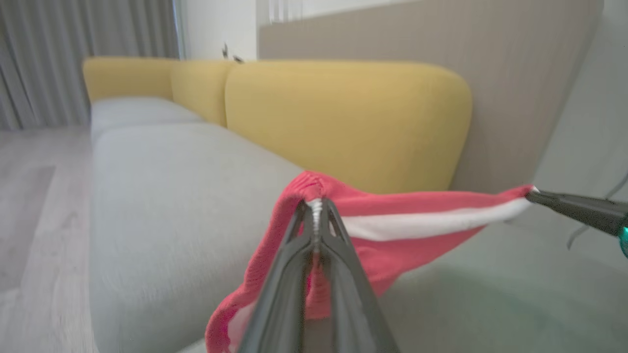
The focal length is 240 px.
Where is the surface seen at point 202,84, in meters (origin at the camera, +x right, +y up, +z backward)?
(-0.691, 0.642, -1.471)

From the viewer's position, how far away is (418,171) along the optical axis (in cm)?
59.8

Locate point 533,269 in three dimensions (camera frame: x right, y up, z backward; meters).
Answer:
(0.353, -0.133, -0.371)

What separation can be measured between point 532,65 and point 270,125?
84.7 cm

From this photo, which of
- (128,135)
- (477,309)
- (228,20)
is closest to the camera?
(477,309)

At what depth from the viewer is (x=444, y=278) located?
1.121 feet

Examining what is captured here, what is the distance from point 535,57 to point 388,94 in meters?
0.387

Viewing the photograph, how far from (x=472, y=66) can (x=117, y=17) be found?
326.7 cm

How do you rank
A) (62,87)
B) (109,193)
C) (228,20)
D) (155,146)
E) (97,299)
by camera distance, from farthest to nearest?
(62,87)
(228,20)
(155,146)
(109,193)
(97,299)

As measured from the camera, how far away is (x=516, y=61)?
1.972 ft

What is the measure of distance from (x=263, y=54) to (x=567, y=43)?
1.407 metres

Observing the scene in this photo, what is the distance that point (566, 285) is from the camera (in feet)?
1.126

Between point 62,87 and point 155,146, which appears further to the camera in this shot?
point 62,87

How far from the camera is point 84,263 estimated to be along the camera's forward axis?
0.776 meters

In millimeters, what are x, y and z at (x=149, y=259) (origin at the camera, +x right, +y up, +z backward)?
(-262, -114, -373)

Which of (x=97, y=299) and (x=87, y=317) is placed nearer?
(x=97, y=299)

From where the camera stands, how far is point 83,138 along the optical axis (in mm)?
1944

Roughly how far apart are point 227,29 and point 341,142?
1.637 meters

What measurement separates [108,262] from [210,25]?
2.210 meters

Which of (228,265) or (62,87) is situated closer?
(228,265)

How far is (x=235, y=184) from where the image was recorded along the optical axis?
23.51 inches

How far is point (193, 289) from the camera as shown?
1.195 ft

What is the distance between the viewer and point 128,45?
2.458m
